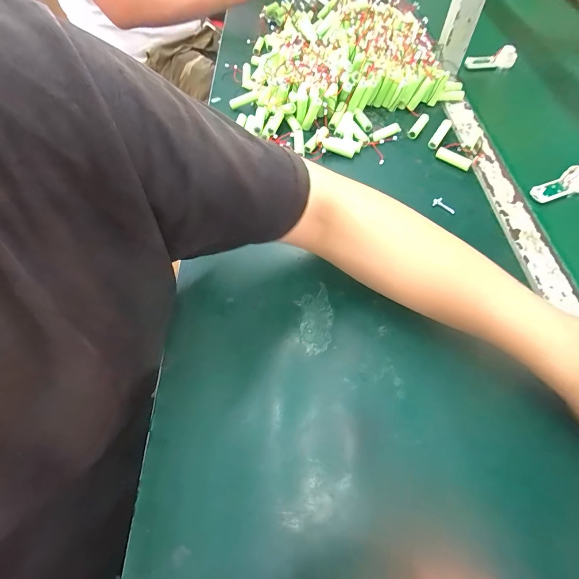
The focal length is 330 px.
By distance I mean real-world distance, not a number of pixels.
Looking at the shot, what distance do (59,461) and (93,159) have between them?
22.2 cm

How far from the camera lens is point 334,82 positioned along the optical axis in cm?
49.3

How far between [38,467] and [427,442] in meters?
0.30

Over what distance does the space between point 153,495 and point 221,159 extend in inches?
10.54

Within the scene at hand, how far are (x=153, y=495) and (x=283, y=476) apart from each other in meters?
0.11

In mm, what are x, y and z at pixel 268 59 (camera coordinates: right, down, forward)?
(-37, -411, 584)

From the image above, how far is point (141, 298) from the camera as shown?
0.25m

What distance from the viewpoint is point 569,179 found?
447mm

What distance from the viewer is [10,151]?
151 mm

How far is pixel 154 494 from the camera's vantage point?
0.878 feet

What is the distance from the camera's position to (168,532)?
25.4 centimetres

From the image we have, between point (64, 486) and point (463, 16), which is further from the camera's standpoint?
point (463, 16)

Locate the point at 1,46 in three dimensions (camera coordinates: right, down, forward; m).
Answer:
(-0.122, -0.103, 0.139)

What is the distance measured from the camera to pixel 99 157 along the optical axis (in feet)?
0.56

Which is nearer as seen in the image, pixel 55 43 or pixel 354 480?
pixel 55 43

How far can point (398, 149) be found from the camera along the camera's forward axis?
1.620 ft

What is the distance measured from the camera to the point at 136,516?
0.847 feet

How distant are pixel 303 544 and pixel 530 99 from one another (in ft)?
2.64

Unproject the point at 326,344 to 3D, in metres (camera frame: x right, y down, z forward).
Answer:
(0.037, 0.056, 0.331)

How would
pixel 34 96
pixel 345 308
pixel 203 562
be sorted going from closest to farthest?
pixel 34 96, pixel 203 562, pixel 345 308

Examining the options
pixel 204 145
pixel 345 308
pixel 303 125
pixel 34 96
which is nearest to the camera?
pixel 34 96

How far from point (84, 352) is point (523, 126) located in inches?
32.22

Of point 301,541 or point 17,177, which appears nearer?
point 17,177
